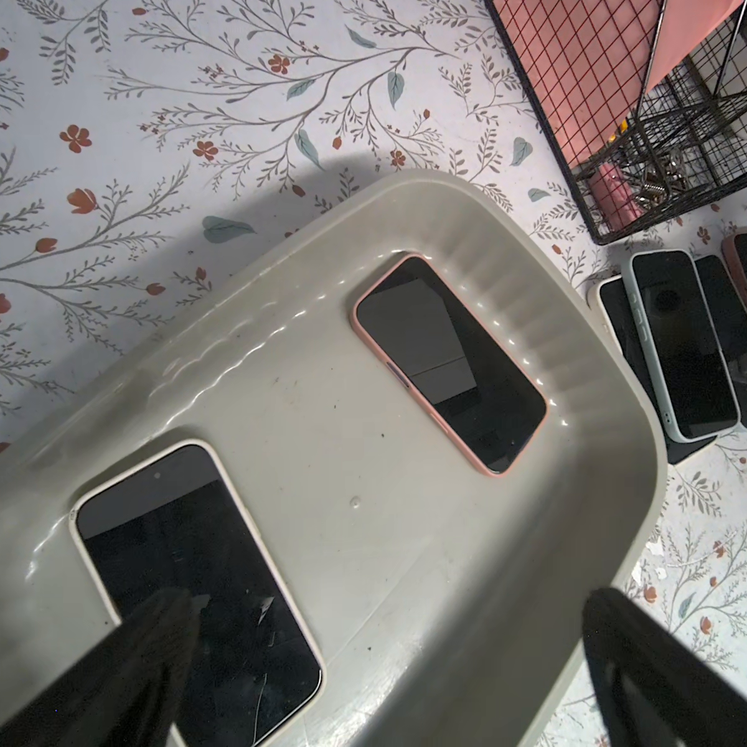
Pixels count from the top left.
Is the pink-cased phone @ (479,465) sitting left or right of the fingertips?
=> Right.
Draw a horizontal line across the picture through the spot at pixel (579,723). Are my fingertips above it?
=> Yes.
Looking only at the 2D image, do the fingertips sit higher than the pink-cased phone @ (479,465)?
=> No.
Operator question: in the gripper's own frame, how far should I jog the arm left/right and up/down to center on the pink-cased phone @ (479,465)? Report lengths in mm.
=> 67 millimetres right, then 92 millimetres down.
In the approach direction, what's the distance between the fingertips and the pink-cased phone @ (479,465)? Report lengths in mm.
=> 164 millimetres.
